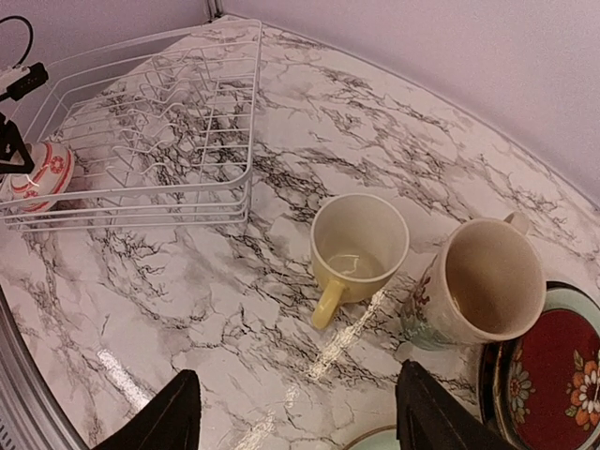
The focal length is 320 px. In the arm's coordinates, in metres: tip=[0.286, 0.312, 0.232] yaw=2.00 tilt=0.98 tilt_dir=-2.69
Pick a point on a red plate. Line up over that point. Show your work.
Red plate: pixel (554, 374)
Spot straight below the gripper: (302, 390)
Gap right in the image ≈ 0.266 m
Gap up in the image ≈ -0.026 m, after correcting for the viewing angle (in raw pixels, the point is above the landing spot)
Image right, in the arm's axes = (cos(yaw), sin(yaw)) = (cos(2.00), sin(2.00)) = (-0.416, 0.909)
Image up, in the arm's axes = (-sin(yaw), cos(yaw)) = (-0.909, -0.416)
Move = gap right × image right + gap up × image up = 0.266 × (-0.416, 0.909) + (-0.026) × (-0.909, -0.416) = (-0.087, 0.253) m
Goal = tip + move = (0.286, 0.312) + (-0.087, 0.253) = (0.199, 0.565) m
Length of the move = √((-0.087)² + 0.253²) = 0.268 m
Lined up to begin with (within 0.02 m)? 0.268 ≥ 0.02, so no
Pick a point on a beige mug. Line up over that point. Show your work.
Beige mug: pixel (487, 280)
Spot straight below the gripper: (302, 390)
Gap right in the image ≈ 0.170 m
Gap up in the image ≈ 0.076 m
Image right, in the arm's axes = (cos(yaw), sin(yaw)) = (cos(2.00), sin(2.00)) = (-0.416, 0.909)
Image up, in the arm's axes = (-sin(yaw), cos(yaw)) = (-0.909, -0.416)
Move = gap right × image right + gap up × image up = 0.170 × (-0.416, 0.909) + 0.076 × (-0.909, -0.416) = (-0.140, 0.123) m
Goal = tip + move = (0.286, 0.312) + (-0.140, 0.123) = (0.146, 0.435) m
Length of the move = √((-0.140)² + 0.123²) = 0.186 m
Lined up to begin with (within 0.02 m)? 0.186 ≥ 0.02, so no
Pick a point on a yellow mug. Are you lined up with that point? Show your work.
Yellow mug: pixel (358, 245)
Spot straight below the gripper: (302, 390)
Gap right in the image ≈ 0.061 m
Gap up in the image ≈ 0.137 m
Image right, in the arm's axes = (cos(yaw), sin(yaw)) = (cos(2.00), sin(2.00)) = (-0.416, 0.909)
Image up, in the arm's axes = (-sin(yaw), cos(yaw)) = (-0.909, -0.416)
Move = gap right × image right + gap up × image up = 0.061 × (-0.416, 0.909) + 0.137 × (-0.909, -0.416) = (-0.150, -0.002) m
Goal = tip + move = (0.286, 0.312) + (-0.150, -0.002) = (0.136, 0.310) m
Length of the move = √((-0.150)² + (-0.002)²) = 0.150 m
Lined up (within 0.02 m)? 0.150 ≥ 0.02, so no
